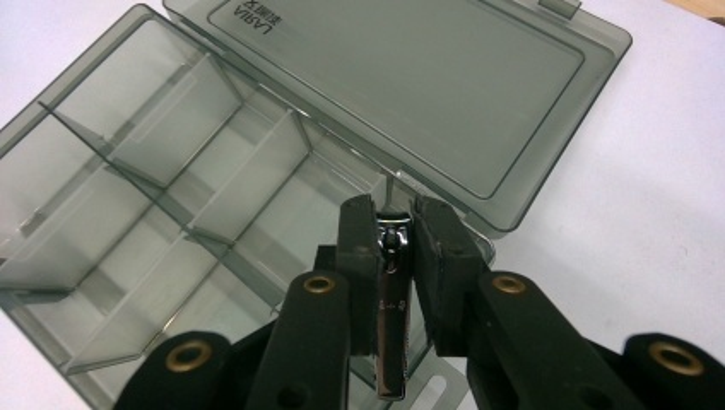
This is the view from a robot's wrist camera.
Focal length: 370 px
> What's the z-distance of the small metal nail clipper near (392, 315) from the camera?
0.093 meters.
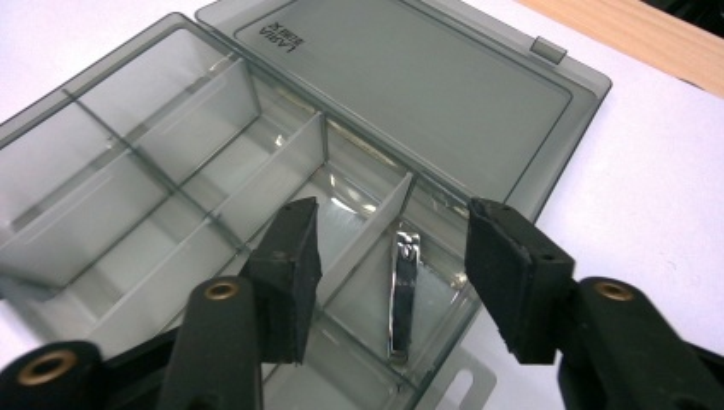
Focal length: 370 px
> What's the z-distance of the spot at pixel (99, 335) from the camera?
0.125 meters.
